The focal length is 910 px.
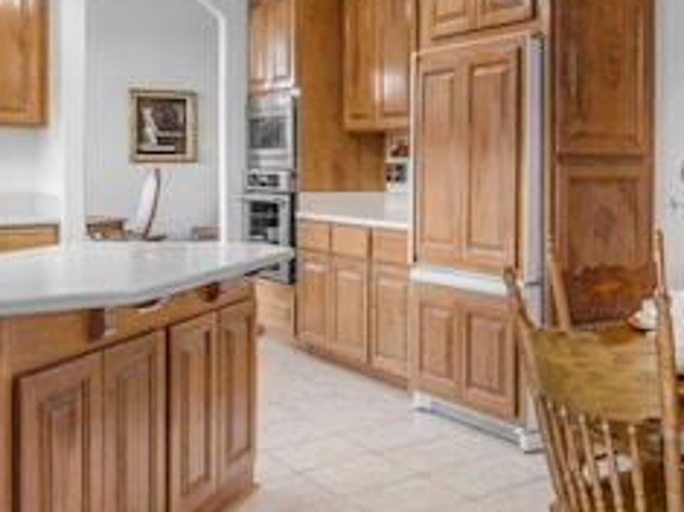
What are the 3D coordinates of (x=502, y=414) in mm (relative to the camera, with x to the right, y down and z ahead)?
(710, 696, 3991)

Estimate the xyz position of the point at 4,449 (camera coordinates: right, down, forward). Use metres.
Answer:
(-0.72, 0.42, 2.31)

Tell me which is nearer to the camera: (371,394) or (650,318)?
(650,318)

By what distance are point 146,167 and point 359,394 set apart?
3.66m

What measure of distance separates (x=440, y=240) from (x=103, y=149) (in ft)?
14.2

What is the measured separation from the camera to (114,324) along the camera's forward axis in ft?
8.57

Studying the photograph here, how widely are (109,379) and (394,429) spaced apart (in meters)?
1.98

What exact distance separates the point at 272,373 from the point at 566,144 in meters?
2.59

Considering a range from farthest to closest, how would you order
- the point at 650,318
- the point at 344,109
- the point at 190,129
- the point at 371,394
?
1. the point at 190,129
2. the point at 344,109
3. the point at 371,394
4. the point at 650,318

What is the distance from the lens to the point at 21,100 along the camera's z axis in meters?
5.92

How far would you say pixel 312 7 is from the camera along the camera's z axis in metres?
5.94

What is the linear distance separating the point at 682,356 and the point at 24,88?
16.2 feet

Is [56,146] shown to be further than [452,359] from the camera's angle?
Yes

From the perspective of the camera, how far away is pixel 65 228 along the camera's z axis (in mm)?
5830

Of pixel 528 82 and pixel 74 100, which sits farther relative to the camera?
pixel 74 100

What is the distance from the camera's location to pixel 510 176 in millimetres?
3861

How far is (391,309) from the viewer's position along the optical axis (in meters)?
5.07

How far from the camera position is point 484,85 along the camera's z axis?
3992 mm

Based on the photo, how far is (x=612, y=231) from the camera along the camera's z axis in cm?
393

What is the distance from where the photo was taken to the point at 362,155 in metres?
6.14

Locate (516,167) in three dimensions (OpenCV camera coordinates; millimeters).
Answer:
(747, -380, 3826)

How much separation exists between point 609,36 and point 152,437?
7.99ft

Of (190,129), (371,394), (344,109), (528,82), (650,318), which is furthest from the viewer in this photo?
(190,129)
